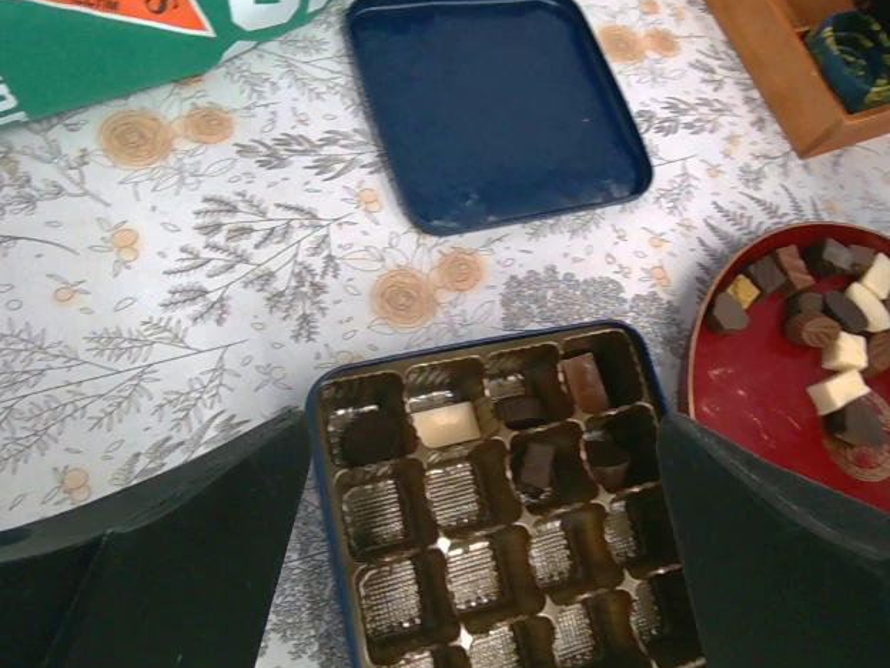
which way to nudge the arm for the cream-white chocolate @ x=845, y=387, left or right right
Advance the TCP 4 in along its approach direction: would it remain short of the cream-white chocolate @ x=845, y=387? yes
